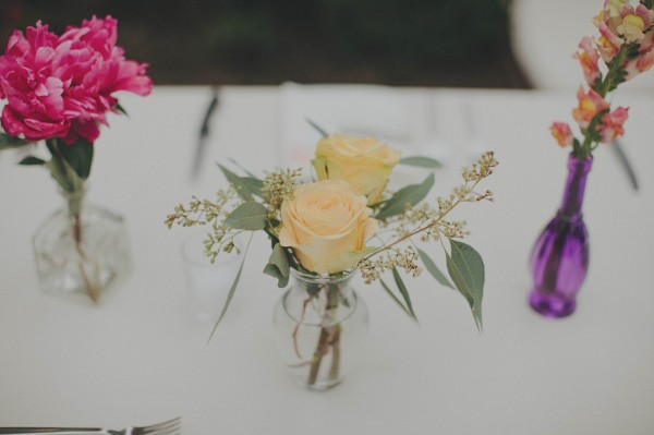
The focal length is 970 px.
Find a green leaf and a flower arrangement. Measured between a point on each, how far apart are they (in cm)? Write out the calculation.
Green leaf: pixel (231, 291), depth ≈ 73.8 cm
Flower arrangement: pixel (346, 219), depth ≈ 70.9 cm
Gap across the image ≈ 10.2 cm
Depth gap = 73.8 − 70.9 = 2.9 cm
Straight-line distance = √(gap across the image² + depth gap²) = √(10.2² + 2.9²) = 10.6 cm
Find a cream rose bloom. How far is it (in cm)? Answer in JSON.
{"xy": [326, 226], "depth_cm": 70.7}
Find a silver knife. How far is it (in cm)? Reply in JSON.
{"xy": [204, 136], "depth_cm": 116.7}
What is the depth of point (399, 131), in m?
1.180
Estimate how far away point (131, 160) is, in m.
1.141
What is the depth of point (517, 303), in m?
0.944
